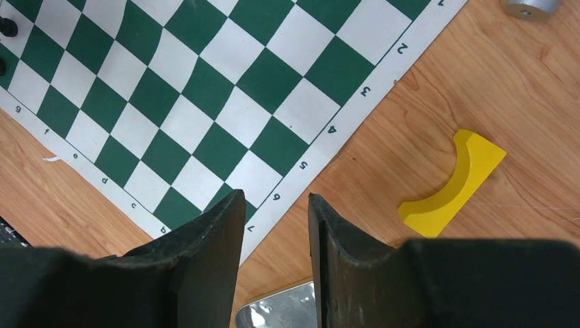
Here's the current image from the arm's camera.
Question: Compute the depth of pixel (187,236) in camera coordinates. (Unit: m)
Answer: about 0.087 meters

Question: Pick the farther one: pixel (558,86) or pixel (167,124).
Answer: pixel (167,124)

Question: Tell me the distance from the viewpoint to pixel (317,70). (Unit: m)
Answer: about 0.217 meters

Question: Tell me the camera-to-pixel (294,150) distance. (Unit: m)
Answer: about 0.233 meters

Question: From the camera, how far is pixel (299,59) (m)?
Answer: about 0.218 meters

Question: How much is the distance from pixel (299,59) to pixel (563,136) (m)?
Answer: about 0.187 meters

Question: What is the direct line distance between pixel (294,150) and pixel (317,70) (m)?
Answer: about 0.063 meters

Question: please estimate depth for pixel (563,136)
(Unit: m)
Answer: about 0.194 meters

